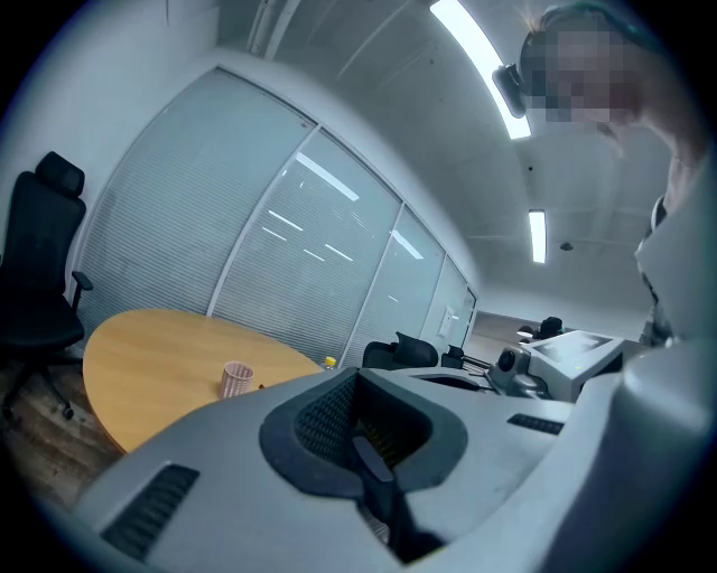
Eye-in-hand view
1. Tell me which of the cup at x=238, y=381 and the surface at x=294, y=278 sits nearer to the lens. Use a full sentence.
For the cup at x=238, y=381 versus the surface at x=294, y=278, closer to the camera is the cup at x=238, y=381.
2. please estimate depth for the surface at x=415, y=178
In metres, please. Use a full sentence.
From where the picture was taken, the surface at x=415, y=178 is about 1.780 m away.
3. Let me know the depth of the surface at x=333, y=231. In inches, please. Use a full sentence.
Measured from the camera, the surface at x=333, y=231 is 50.9 in away.
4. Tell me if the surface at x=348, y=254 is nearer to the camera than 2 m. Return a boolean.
True
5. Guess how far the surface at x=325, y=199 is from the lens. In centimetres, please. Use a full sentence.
Relative to the camera, the surface at x=325, y=199 sits at a depth of 121.7 cm.
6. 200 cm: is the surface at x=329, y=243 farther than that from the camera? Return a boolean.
False
